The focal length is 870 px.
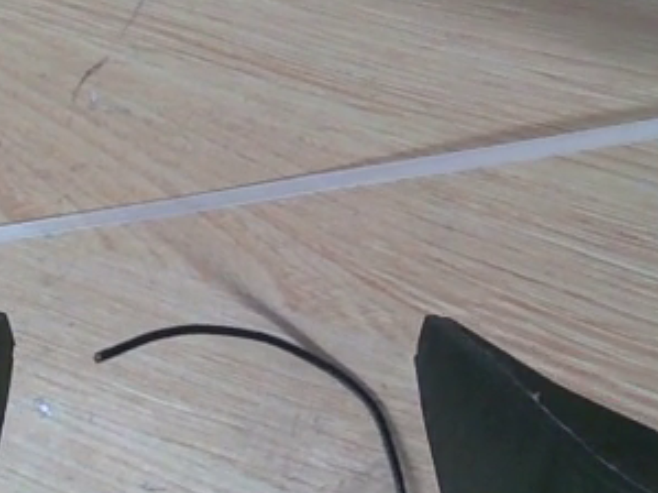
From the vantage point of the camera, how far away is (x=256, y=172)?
0.780 ft

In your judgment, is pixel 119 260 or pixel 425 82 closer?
pixel 425 82

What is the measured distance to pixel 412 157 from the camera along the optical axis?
228 millimetres

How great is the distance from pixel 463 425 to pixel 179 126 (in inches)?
5.51

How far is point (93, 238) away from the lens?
252 mm

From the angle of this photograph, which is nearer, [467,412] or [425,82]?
[467,412]

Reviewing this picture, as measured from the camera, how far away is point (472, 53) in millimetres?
221

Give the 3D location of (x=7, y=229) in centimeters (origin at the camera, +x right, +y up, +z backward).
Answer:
(-9.9, 0.5, -25.7)

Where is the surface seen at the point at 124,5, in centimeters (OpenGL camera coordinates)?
(-5.8, 6.8, -23.7)

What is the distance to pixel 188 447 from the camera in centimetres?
25.8

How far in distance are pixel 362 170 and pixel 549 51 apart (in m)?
0.055

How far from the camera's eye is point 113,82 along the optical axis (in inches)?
9.52

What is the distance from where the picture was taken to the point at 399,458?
244mm

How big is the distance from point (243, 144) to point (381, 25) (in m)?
0.049

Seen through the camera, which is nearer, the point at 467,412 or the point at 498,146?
the point at 467,412

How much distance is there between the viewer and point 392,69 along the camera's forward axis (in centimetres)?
22.5

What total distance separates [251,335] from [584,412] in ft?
0.470

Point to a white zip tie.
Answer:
(322, 183)
